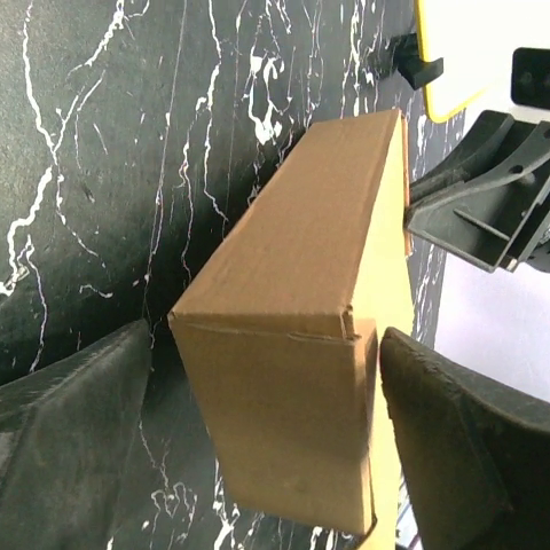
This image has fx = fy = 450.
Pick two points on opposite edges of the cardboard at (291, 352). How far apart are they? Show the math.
Actual size ≈ 15.1 cm
Opposite edges: (291, 152), (291, 518)
Size in the image = 518 − 152 = 366 px
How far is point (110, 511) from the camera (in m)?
0.111
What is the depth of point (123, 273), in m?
0.156
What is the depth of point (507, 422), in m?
0.069
